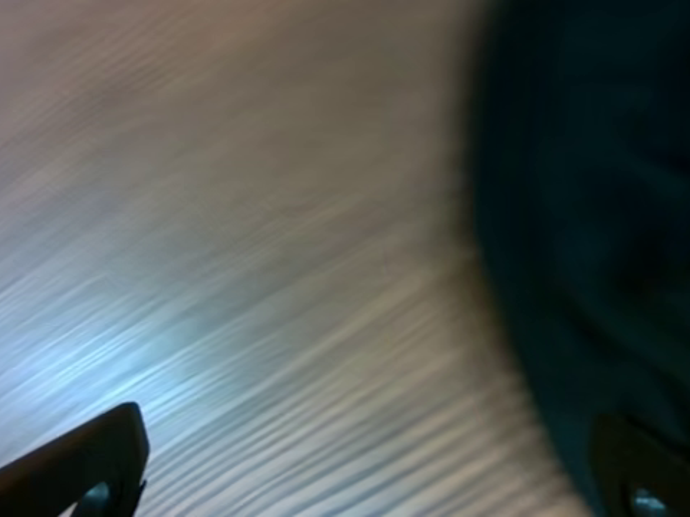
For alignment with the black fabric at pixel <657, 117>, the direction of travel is right.
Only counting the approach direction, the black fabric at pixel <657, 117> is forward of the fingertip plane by 0.112 m.
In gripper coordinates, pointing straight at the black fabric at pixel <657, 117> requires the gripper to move up.
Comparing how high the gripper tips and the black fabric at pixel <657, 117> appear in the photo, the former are lower.
